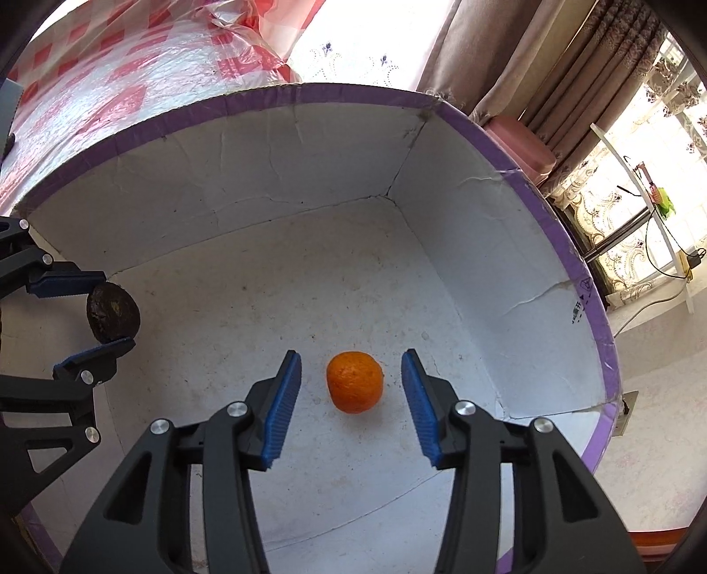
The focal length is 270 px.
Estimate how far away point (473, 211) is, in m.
0.18
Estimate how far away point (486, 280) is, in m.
0.19
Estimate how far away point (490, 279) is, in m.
0.18
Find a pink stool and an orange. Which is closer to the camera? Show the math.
Pink stool: at (519, 142), depth ≈ 68.7 cm
Orange: at (354, 375), depth ≈ 13.8 cm
Comparison: 13.8 < 68.7
Answer: orange
